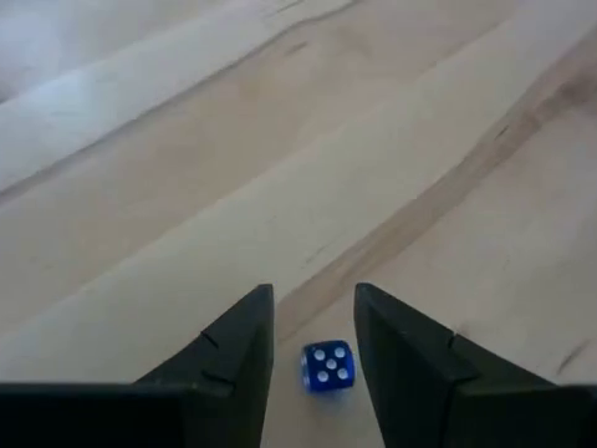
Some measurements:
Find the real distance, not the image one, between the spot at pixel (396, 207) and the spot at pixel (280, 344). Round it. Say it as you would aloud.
three inches
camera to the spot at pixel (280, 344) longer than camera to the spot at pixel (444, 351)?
yes
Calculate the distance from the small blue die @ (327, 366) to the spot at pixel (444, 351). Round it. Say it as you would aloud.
two inches
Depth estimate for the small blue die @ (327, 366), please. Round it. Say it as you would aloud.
five inches
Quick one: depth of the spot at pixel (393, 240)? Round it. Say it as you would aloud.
six inches
